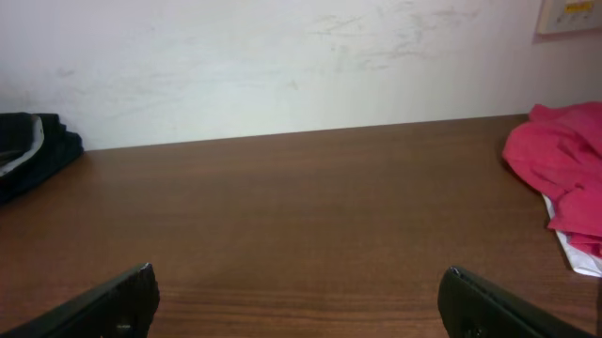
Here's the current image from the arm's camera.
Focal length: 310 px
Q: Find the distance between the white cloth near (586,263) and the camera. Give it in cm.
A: 27.5
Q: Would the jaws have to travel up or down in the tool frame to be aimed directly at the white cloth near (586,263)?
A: down
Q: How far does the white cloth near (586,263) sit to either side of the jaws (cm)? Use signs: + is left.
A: -26.1
